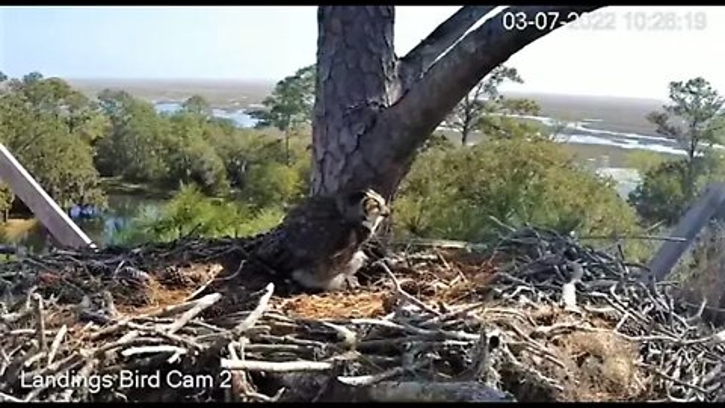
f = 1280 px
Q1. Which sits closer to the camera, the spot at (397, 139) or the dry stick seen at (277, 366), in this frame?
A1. The dry stick seen at (277, 366), I think.

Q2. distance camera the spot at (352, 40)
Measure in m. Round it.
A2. That's 5.83 metres.

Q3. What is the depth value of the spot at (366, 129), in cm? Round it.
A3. Maybe 575 centimetres.

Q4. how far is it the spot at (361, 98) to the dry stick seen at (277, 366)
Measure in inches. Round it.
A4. It's about 71 inches.

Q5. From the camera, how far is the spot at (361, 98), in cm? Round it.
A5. I'd say 582 centimetres.

